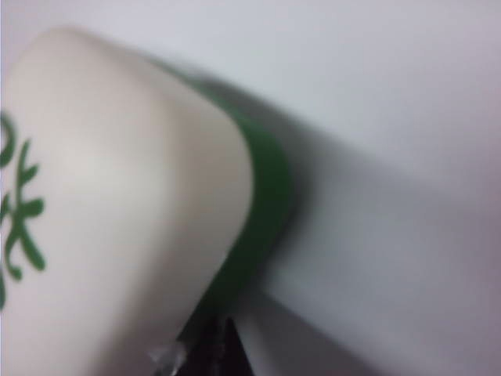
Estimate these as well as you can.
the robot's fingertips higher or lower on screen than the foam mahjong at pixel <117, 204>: lower
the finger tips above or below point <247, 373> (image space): above
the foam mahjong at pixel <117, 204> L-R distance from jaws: 1.9 cm to the left
